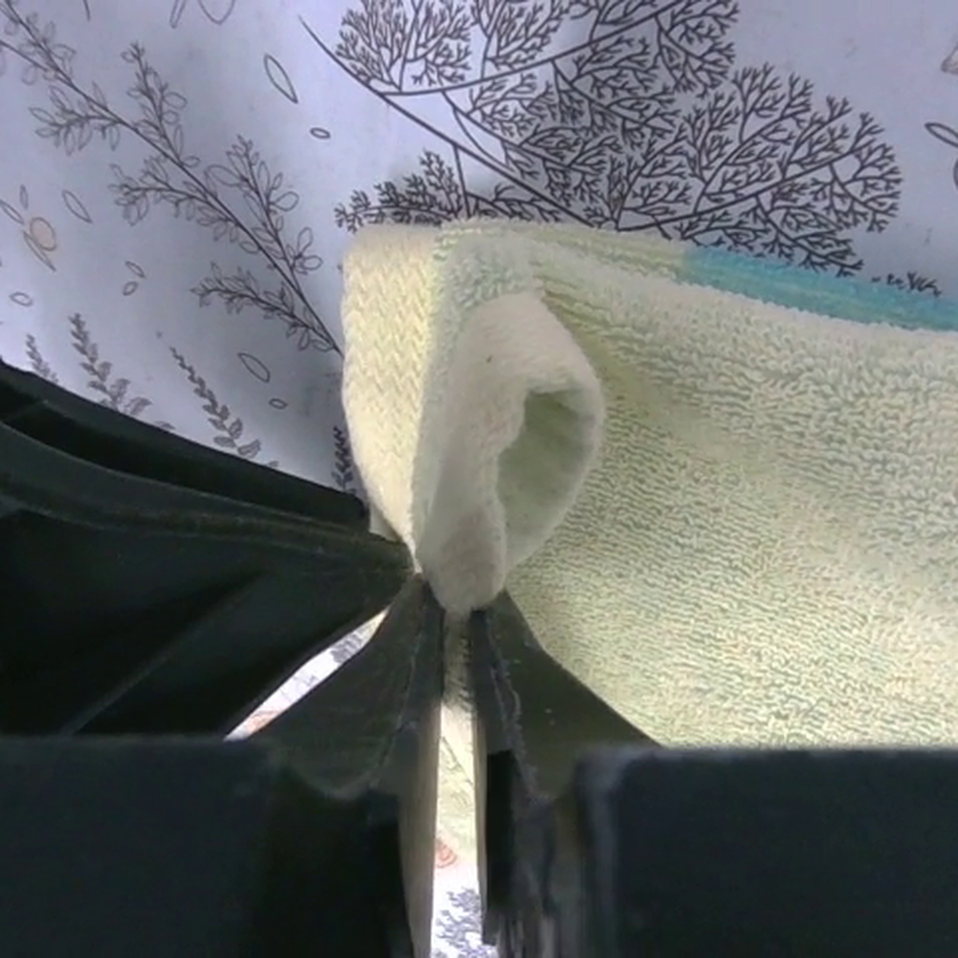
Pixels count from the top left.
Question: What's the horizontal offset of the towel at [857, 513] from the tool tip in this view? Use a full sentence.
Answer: To be in line with the towel at [857, 513], the fingertips should slide 2.4 in to the right.

